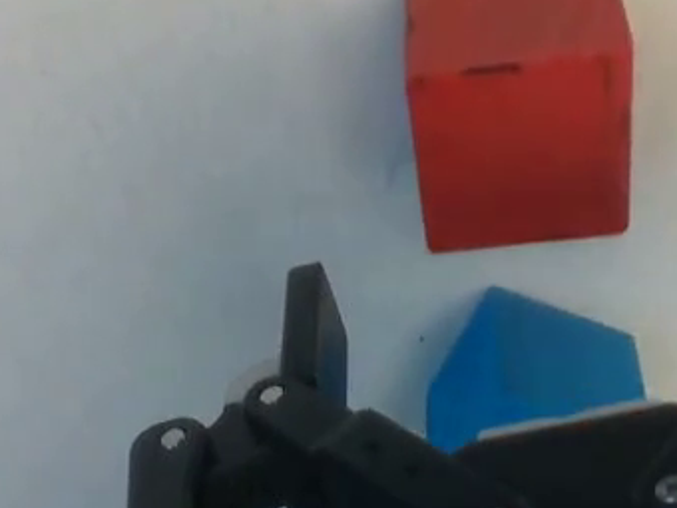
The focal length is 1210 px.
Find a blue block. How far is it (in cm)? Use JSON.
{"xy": [536, 369], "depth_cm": 34.2}
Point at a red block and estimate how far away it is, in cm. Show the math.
Pixel: (518, 94)
Edge pixels: (409, 112), (632, 88)
Size in pixels = √((632 - 409)² + (112 - 88)²) = 224 px
Actual size ≈ 4.8 cm
Depth = focal length · actual size / size in pixels = 1210 · 4.8 / 224 = 25.9 cm
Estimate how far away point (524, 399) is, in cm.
33.1
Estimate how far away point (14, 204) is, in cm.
34.8
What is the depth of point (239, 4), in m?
0.303
